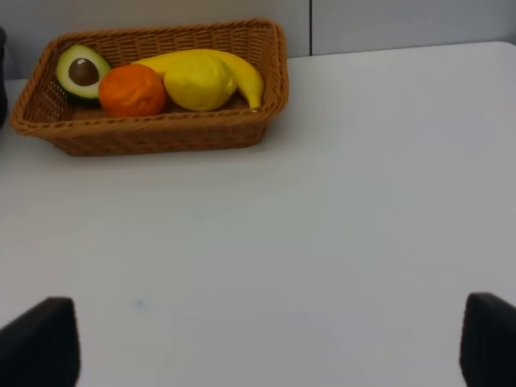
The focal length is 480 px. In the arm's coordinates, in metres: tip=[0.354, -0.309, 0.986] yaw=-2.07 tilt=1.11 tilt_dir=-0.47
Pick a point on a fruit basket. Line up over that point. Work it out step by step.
Fruit basket: pixel (81, 129)
Where the gripper would land: below the image
Error right in the image ≈ -0.193 m
Error up in the image ≈ 0.325 m
Image right, in the arm's axes = (cos(yaw), sin(yaw)) = (cos(-2.07), sin(-2.07)) = (-0.479, -0.878)
Image up, in the arm's axes = (-sin(yaw), cos(yaw)) = (0.878, -0.479)
Move = error right · image right + error up · image up = -0.193 · (-0.479, -0.878) + 0.325 · (0.878, -0.479) = (0.378, 0.014) m
New position = tip + move = (0.354, -0.309) + (0.378, 0.014) = (0.732, -0.295) m
Distance to move = √(0.378² + 0.014²) = 0.378 m
Already lined up (within 0.02 m)? 0.378 ≥ 0.02, so no
